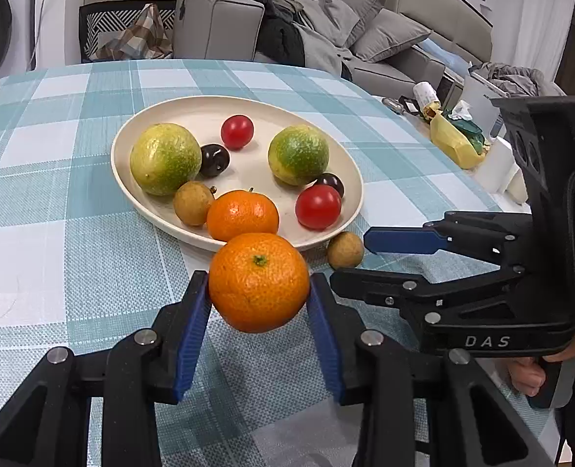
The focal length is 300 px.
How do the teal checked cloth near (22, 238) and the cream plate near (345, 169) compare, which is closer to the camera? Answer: The teal checked cloth is closer to the camera.
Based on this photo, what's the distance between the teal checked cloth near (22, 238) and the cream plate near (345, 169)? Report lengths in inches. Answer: It comes to 10.1 in.
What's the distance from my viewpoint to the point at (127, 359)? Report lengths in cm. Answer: 6.7 cm, roughly.
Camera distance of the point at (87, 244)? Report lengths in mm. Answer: About 154 mm.
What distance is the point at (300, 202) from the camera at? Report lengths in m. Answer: It's 0.202 m away.
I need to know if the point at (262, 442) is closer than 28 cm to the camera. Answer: Yes.
